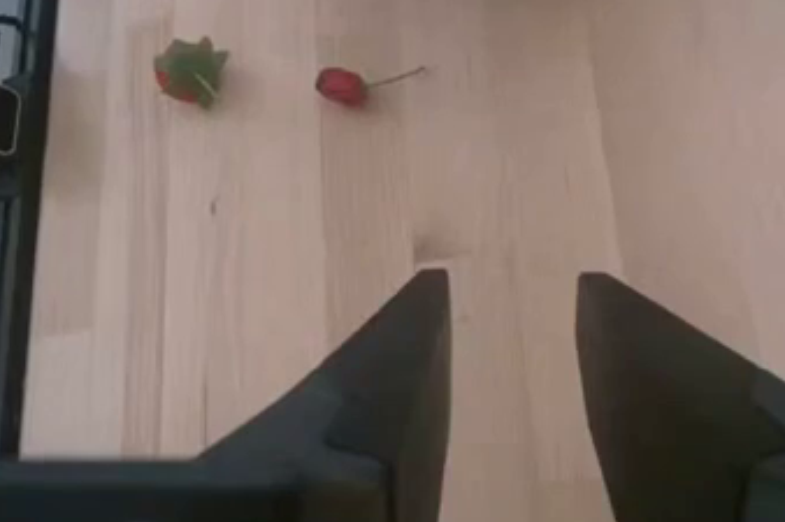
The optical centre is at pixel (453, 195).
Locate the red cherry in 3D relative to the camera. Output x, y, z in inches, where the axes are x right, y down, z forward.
(-2.0, -2.1, 14.5)

